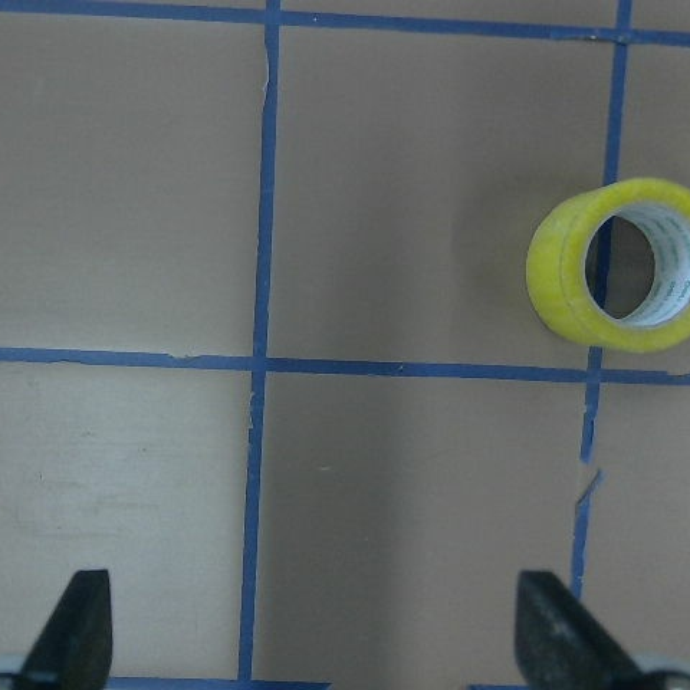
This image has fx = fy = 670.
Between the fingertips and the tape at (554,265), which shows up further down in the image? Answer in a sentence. The fingertips are further down in the image.
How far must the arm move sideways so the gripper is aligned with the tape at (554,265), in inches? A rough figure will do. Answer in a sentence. Seen from the wrist camera, the tape at (554,265) is offset from the fingertips by 7in right.
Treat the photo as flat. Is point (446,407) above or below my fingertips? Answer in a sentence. Point (446,407) appears above the fingertips in the photo.
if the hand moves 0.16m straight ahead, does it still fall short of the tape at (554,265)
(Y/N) Y
